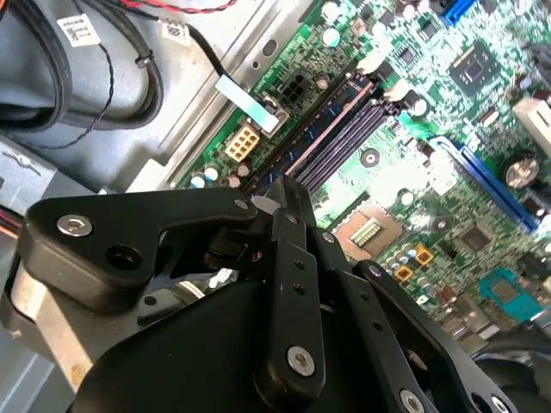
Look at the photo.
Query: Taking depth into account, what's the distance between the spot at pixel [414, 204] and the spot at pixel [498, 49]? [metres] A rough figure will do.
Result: 0.10 m.
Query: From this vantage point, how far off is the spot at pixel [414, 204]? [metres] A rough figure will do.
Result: 0.23 m.
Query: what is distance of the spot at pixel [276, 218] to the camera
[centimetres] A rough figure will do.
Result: 12 cm.
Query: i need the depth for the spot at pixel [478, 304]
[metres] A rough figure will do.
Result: 0.26 m.
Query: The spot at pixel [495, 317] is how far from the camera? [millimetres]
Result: 243 mm.
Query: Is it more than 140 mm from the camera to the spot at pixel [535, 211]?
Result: Yes.
